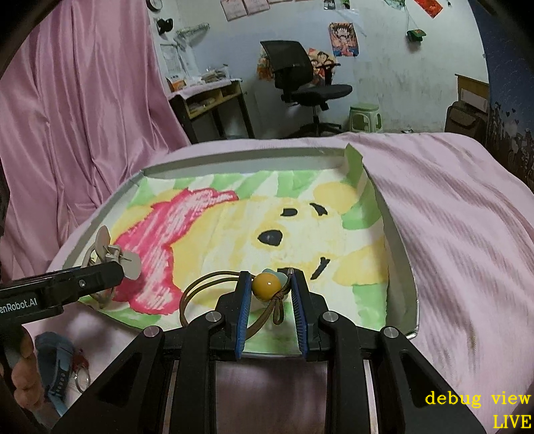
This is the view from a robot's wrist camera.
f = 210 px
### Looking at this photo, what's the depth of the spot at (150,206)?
It's roughly 10.3 inches from the lens.

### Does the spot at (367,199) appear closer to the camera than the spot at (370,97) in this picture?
Yes

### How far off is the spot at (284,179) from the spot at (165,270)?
approx 7.0 inches

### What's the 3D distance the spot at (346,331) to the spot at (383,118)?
Approximately 83.5 inches.

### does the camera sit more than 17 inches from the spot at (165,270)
No

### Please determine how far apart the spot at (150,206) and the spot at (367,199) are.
I get 11.0 inches.

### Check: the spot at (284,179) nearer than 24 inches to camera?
Yes

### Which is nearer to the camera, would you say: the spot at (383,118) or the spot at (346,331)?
The closer one is the spot at (346,331).

